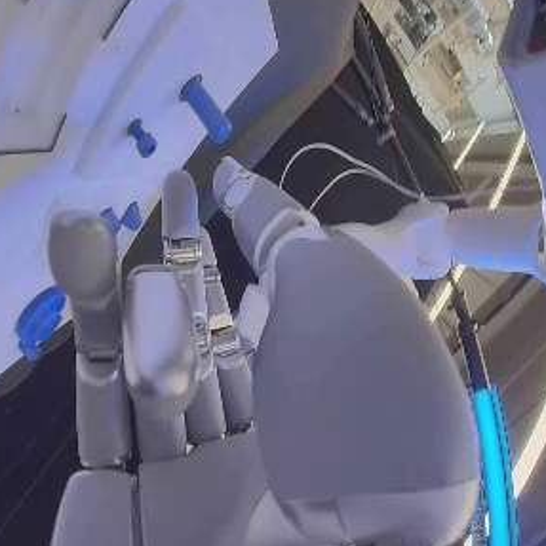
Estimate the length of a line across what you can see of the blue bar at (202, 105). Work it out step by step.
Real span: about 4.7 cm
Edges: (188, 83), (225, 140)
Span in pixels = sqrt((225 - 188)^2 + (140 - 83)^2) = 68 px
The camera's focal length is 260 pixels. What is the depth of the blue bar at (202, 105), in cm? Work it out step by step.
Depth = focal length * real span / span in pixels = 260 * 4.7 / 68 = 18.0 cm
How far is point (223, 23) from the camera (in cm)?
14.5
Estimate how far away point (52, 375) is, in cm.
63.2
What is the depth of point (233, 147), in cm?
40.8
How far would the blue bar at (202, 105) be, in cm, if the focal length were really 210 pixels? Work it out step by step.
Depth = focal length * real span / span in pixels = 210 * 4.7 / 68 = 14.5 cm
